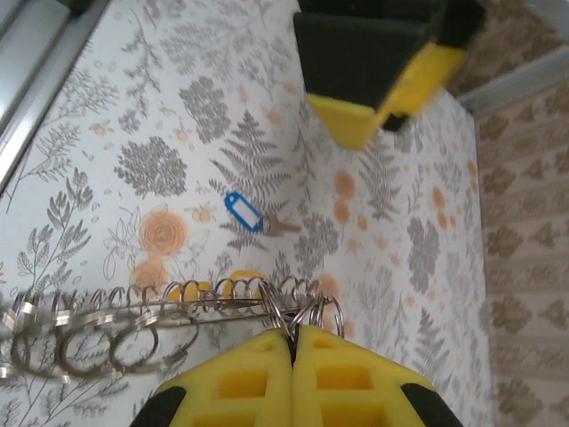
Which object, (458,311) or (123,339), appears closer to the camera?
(123,339)

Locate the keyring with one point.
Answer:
(301,311)

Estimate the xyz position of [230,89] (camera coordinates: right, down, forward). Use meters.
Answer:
(-0.062, -0.137, 0.384)

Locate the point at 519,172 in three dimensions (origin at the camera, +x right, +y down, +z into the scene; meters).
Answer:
(0.484, -0.085, 0.714)

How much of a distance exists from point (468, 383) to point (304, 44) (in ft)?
1.90

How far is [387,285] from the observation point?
46.9 centimetres

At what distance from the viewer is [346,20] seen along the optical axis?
5.63 inches

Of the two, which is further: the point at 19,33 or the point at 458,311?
the point at 458,311

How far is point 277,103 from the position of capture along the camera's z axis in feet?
1.39

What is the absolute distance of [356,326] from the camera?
16.38 inches

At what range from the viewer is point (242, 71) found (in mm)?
400

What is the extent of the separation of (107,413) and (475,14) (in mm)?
349

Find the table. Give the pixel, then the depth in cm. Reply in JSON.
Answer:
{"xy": [107, 115], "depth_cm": 29.5}

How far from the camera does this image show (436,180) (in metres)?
0.62

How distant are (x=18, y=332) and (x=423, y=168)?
582 millimetres

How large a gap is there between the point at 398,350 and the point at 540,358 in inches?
11.99

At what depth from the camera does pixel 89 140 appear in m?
0.28

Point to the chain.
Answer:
(98, 334)

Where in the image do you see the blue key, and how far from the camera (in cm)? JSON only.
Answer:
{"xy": [245, 213], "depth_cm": 35.8}

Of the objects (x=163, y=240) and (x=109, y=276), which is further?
(x=163, y=240)

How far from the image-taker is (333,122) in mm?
168
